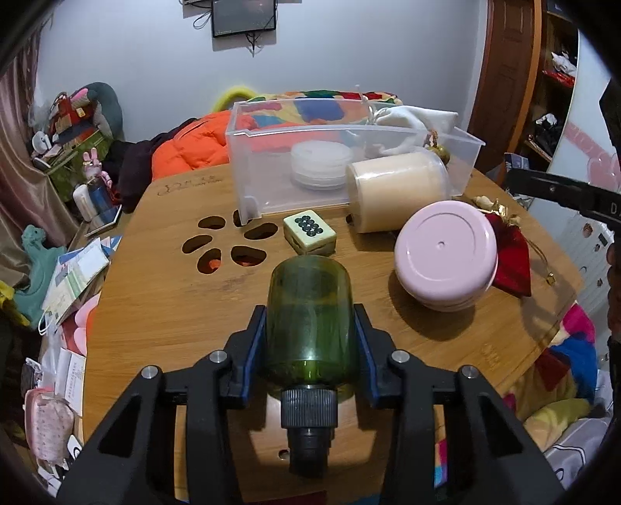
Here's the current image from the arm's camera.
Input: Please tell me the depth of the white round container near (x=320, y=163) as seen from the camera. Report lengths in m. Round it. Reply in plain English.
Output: I'd estimate 0.18 m.
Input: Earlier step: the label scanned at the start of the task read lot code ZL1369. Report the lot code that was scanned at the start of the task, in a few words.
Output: Lot code ZL1369
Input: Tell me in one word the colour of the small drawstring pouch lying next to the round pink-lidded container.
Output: Red
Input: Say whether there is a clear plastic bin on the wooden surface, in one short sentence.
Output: Yes, a clear plastic bin is on the wooden surface.
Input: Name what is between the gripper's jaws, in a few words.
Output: a green bottle
